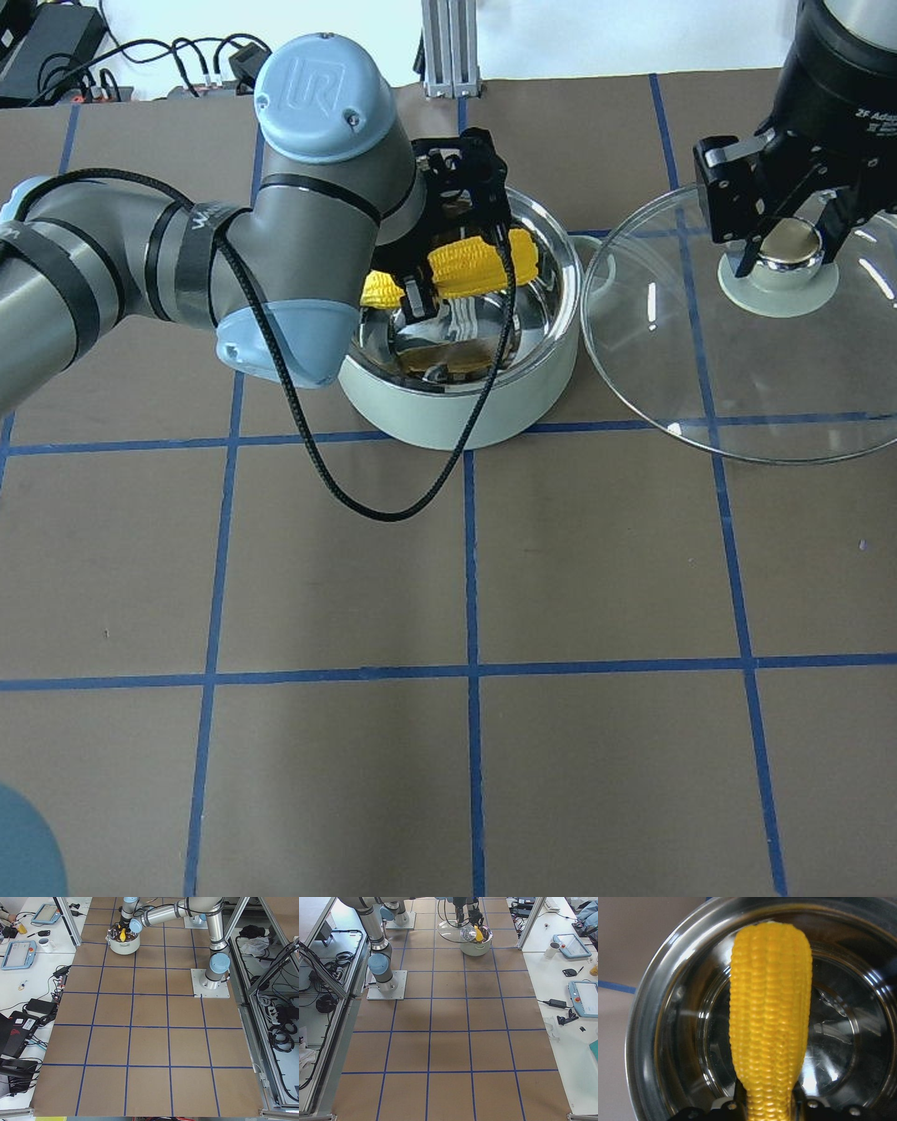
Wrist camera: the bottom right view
Operator: To aim straight at the corn @ 770,1013, how far up or down in the gripper's own frame should the gripper travel? Answer in mm. Count up as positive.
Robot: 58
